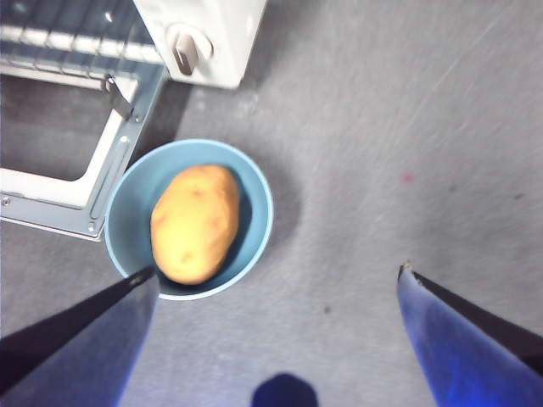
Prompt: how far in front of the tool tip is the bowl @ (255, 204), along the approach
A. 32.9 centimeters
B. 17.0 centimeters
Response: B

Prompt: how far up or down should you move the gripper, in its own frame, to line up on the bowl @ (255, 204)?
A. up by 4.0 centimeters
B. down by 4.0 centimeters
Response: B

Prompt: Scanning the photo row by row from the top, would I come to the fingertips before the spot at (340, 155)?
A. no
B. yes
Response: A

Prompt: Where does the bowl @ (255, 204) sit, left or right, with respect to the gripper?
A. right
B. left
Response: B

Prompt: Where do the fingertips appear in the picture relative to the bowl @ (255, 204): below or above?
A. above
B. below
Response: B

